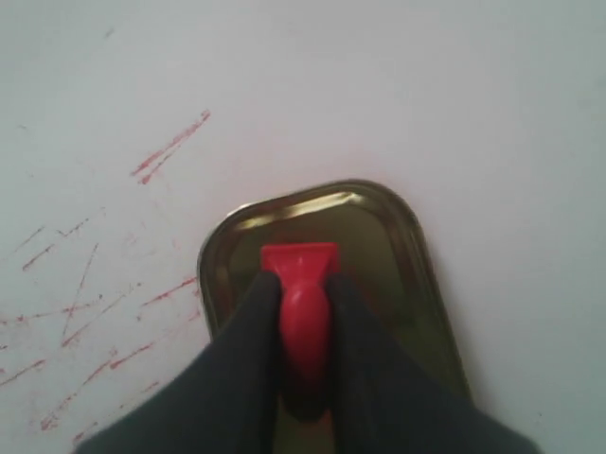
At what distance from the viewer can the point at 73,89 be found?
18.8 centimetres

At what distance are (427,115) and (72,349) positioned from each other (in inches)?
6.55

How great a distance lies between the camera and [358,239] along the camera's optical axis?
182 mm

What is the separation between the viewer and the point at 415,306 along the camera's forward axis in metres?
0.180

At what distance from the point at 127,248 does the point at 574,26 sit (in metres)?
0.203

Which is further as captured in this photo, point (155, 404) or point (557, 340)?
point (557, 340)

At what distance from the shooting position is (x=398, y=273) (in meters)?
0.181

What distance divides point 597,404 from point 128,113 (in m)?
0.217

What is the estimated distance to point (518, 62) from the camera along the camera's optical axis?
193 millimetres

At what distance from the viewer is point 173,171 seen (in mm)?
185

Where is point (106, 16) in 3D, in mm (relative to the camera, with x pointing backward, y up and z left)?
(-190, 77, 79)

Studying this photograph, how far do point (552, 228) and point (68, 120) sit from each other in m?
0.197

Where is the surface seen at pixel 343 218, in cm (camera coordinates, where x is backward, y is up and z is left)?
(-18.2, -0.5, -1.6)

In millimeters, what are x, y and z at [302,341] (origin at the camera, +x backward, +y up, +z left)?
(-99, -28, 0)

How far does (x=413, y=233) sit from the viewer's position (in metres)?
0.180

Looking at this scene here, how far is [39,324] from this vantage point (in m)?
0.181

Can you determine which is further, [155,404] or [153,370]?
[153,370]

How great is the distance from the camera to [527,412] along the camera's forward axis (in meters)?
0.182

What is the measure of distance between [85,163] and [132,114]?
2.6 centimetres

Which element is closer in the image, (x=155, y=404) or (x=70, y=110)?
(x=155, y=404)

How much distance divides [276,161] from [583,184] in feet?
0.407
